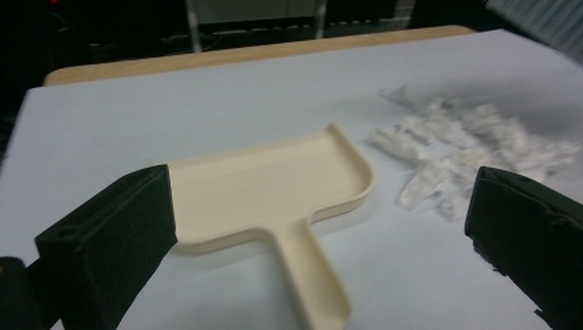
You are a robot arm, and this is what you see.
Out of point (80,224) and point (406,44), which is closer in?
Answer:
Point (80,224).
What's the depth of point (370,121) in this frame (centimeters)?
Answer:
33.0 centimetres.
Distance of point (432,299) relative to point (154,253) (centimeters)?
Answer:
17.7 centimetres.
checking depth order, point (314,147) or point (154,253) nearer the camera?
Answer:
Point (154,253).
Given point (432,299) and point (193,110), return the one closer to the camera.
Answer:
Point (432,299).
